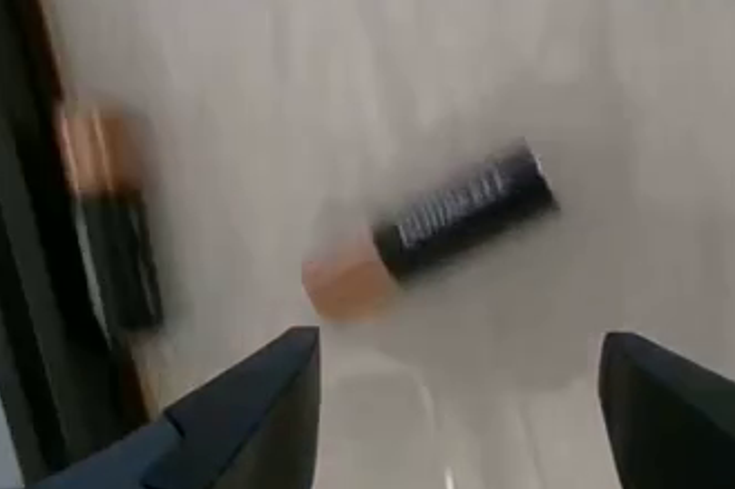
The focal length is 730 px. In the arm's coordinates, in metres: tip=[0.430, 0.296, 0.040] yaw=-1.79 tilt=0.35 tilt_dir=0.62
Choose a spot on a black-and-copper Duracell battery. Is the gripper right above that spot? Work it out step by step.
Black-and-copper Duracell battery: at (494, 197)
Going straight down, the gripper lands at: (478, 317)
Error right in the image ~ 0.004 m
Error up in the image ~ 0.024 m
Image right, in the arm's axes = (cos(yaw), sin(yaw)) = (cos(-1.79), sin(-1.79)) = (-0.217, -0.976)
Image up, in the arm's axes = (-sin(yaw), cos(yaw)) = (0.976, -0.217)
Move = error right * image right + error up * image up = 0.004 * (-0.217, -0.976) + 0.024 * (0.976, -0.217) = (0.023, -0.009) m
Goal = tip + move = (0.430, 0.296) + (0.023, -0.009) = (0.453, 0.287) m
Distance to move = sqrt(0.023**2 + (-0.009)**2) = 0.025 m
Lined up (within 0.02 m)? 0.025 >= 0.02, so no
